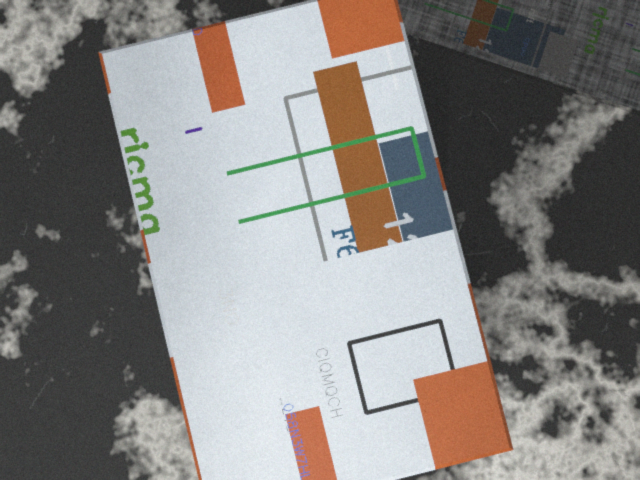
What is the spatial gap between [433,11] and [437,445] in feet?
3.554

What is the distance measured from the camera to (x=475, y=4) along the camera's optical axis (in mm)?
1240

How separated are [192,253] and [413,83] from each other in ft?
0.186

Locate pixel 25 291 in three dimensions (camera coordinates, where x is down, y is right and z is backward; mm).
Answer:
(18, -101, -360)

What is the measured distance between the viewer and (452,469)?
354 mm

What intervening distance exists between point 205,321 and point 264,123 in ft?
0.138

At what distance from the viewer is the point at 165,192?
0.212m

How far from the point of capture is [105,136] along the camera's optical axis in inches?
14.32

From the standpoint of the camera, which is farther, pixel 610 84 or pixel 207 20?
pixel 610 84

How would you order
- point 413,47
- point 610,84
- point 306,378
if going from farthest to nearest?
point 610,84 → point 413,47 → point 306,378

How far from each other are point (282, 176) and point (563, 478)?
19.2 centimetres

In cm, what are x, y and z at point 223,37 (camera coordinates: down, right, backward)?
(-4.2, -2.0, -21.5)

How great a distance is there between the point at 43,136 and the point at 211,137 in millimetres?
169

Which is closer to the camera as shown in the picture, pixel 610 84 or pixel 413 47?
pixel 413 47

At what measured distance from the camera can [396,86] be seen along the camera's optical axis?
0.214 m

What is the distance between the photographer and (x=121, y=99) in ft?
0.701

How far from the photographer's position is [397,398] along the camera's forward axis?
209mm

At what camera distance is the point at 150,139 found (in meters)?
0.213

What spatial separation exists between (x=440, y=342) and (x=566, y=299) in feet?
0.527

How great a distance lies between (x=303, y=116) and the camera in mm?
213

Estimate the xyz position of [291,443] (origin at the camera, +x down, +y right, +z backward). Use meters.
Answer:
(0.041, -0.006, -0.208)

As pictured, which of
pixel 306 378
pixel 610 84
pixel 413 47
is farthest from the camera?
pixel 610 84
